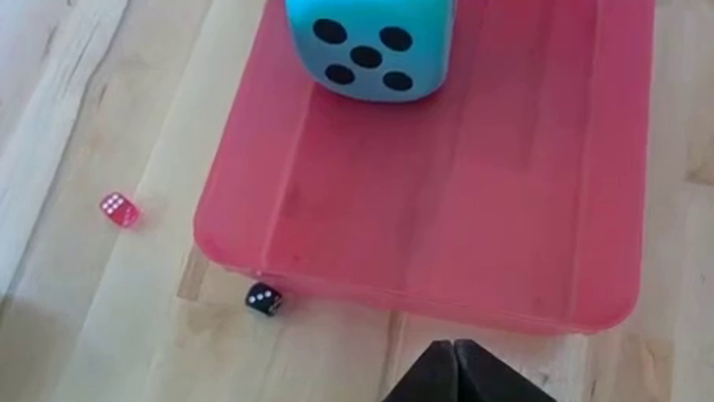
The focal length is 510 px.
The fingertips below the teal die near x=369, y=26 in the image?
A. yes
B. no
A.

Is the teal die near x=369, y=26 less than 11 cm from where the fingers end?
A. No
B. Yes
A.

